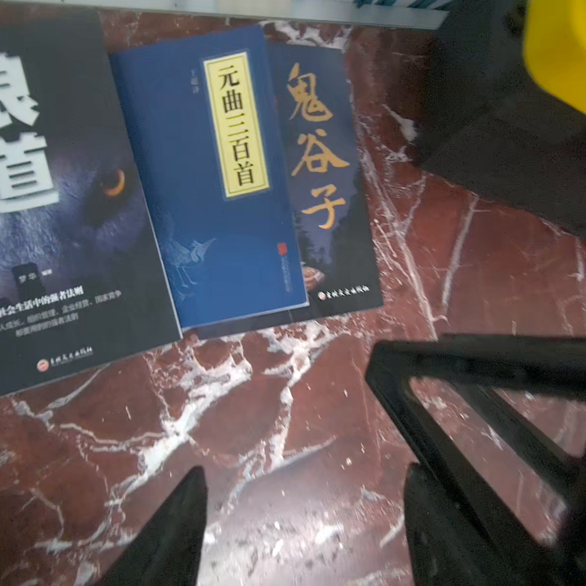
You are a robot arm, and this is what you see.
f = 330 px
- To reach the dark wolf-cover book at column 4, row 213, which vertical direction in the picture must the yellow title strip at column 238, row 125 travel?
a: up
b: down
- b
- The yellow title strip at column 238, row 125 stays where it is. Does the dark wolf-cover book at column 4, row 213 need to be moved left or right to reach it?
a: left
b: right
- b
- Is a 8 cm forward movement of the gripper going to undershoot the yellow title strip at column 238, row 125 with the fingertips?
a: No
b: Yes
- b
